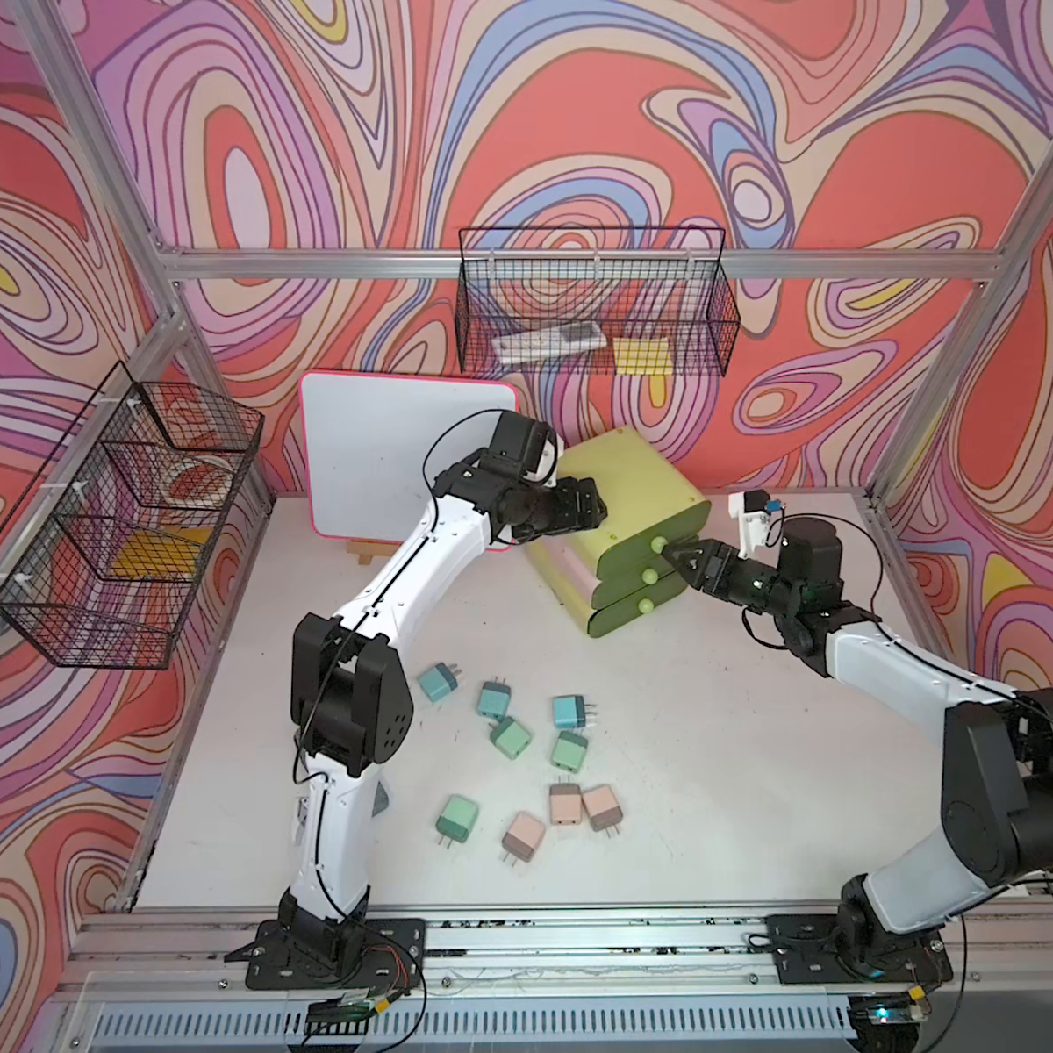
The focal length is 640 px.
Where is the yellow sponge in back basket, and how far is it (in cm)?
(633, 350), 92.0 cm
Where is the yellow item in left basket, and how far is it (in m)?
(142, 555), 0.732 m
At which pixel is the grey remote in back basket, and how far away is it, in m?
(583, 333), 0.897 m
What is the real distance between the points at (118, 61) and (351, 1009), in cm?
111.0
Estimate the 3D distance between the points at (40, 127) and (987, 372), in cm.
127.8
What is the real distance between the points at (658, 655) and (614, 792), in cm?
24.0
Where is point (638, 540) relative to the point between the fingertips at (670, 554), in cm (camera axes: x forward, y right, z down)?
-1.0, -4.6, -1.9
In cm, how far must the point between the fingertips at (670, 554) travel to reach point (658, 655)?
21.1
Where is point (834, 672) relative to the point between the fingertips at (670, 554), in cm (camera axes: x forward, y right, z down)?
-22.4, 12.3, 12.1
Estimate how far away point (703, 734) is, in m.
0.924
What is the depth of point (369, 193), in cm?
86.0
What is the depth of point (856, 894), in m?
0.676
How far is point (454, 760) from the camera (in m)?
0.913
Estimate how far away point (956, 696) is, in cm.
50.8
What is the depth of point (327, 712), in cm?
55.9
